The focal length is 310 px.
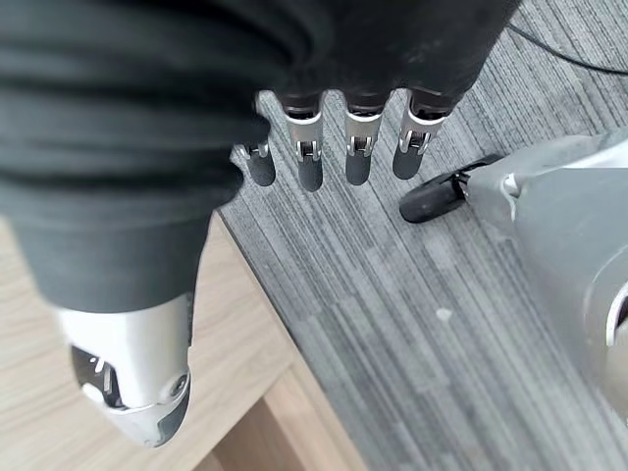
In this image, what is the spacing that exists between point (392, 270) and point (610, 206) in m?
0.426

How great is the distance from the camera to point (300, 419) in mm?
692

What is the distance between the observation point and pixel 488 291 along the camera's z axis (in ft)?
1.839

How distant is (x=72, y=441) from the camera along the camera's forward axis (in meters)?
0.331

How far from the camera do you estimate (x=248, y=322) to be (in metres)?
0.627

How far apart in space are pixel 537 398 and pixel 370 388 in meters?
0.309

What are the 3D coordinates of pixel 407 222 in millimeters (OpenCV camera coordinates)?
(205, -54, 584)

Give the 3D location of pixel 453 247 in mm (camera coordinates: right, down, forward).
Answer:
(283, -6, 565)

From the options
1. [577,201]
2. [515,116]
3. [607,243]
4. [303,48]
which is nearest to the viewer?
[303,48]

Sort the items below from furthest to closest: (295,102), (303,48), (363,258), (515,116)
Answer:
(363,258) > (515,116) > (295,102) > (303,48)

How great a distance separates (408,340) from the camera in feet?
2.081

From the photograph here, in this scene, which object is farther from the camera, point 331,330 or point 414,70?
point 331,330

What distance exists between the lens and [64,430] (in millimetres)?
330

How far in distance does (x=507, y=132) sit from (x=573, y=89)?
9.9 cm

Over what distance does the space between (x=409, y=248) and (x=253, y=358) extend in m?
0.368

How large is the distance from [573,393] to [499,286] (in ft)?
0.771

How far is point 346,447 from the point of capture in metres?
0.690

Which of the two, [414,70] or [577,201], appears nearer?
[414,70]

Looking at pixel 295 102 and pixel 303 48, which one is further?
pixel 295 102

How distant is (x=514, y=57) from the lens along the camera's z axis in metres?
0.468

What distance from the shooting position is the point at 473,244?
21.71 inches

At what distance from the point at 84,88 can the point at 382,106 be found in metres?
0.099

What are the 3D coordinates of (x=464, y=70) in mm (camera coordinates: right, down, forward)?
(43, -47, 80)
